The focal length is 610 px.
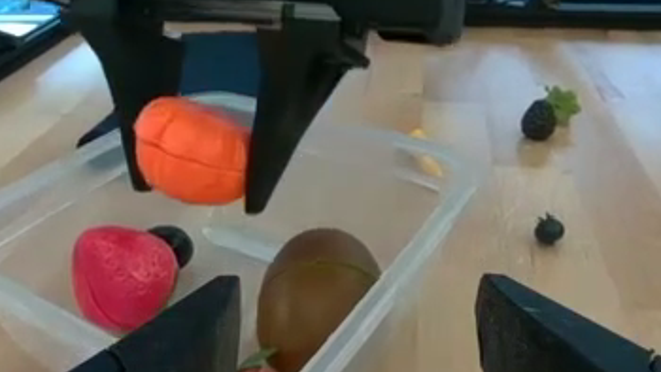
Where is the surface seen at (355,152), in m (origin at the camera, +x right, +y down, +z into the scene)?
(0.012, -0.016, 0.301)

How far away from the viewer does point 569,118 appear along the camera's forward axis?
44.4 centimetres

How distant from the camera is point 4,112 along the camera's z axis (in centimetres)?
49.5

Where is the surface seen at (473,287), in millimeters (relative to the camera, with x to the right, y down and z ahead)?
(69, 50, 300)

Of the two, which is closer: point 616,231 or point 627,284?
point 627,284

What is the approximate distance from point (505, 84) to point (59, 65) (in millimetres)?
419

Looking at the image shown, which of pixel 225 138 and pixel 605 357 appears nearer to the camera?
pixel 605 357

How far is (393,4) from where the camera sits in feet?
0.696

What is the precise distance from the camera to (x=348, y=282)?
0.226 metres

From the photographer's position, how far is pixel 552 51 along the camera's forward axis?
584mm

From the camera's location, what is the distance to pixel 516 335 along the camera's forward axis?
0.087 m

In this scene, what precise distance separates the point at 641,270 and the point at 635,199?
70 mm

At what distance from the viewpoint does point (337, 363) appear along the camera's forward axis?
17.0cm

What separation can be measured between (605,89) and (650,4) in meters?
0.200

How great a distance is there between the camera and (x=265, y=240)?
0.331 m

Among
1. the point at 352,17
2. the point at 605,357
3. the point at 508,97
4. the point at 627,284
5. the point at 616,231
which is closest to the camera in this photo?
the point at 605,357

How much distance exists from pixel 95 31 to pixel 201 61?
0.290m

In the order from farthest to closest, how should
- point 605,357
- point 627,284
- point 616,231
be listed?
1. point 616,231
2. point 627,284
3. point 605,357

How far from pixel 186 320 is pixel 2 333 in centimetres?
23.9

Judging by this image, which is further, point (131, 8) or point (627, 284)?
point (627, 284)

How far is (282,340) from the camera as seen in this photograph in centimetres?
22.0

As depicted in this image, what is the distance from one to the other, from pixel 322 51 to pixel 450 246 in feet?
0.494

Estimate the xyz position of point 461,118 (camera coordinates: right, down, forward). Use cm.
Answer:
(9.8, -5.1, 46.3)
